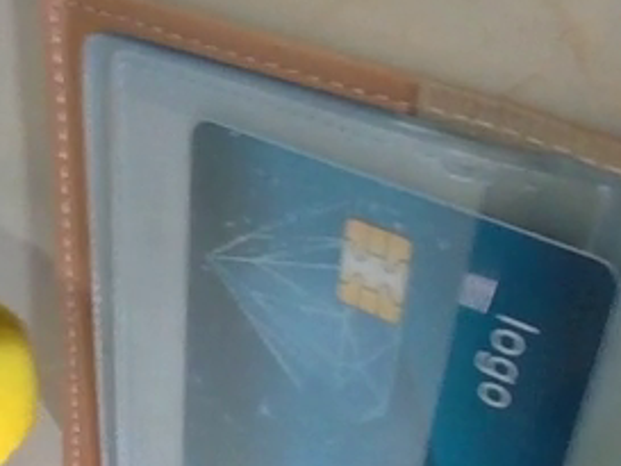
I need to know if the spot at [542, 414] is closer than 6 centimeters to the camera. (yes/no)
No
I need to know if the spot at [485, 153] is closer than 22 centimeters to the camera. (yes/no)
Yes
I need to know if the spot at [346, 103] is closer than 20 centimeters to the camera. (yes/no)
Yes
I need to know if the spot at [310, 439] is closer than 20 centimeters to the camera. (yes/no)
Yes
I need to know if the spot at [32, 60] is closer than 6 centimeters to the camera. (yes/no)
No
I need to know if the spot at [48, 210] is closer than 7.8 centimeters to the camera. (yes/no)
No
